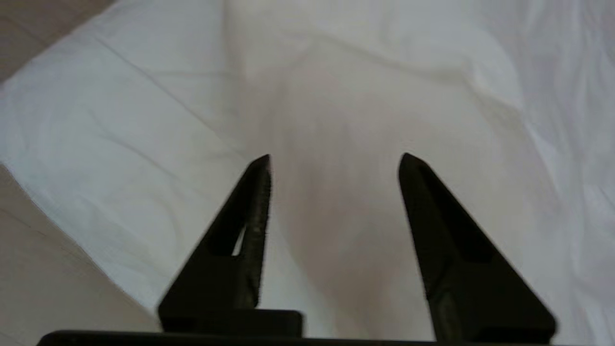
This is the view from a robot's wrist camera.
the surface at column 202, row 222 ↔ the surface at column 287, row 299 distance (mm):
122
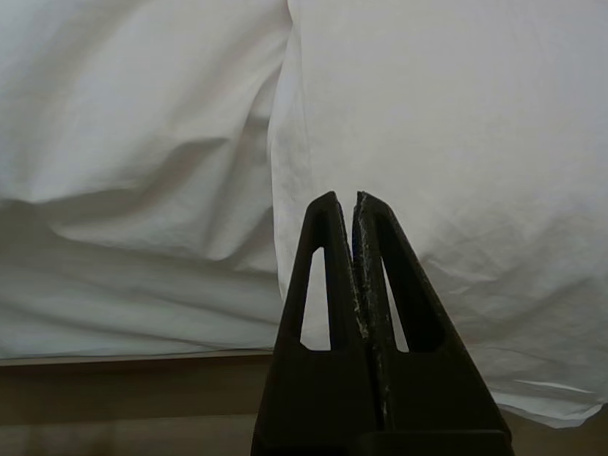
the surface at column 72, row 146 ↔ the surface at column 182, row 264 distance (mm):
116
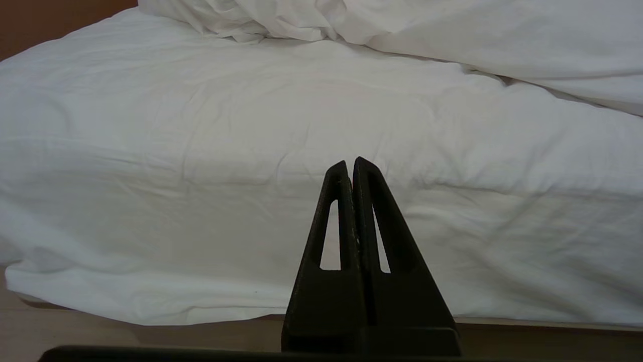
the surface at column 142, row 110 ↔ the surface at column 341, row 101 distance (mm):
242
